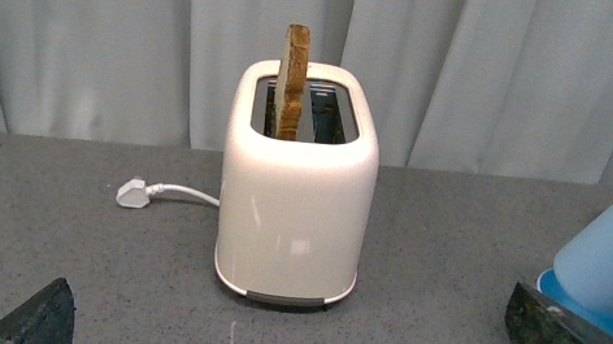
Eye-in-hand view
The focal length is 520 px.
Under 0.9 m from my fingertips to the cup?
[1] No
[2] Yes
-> [2]
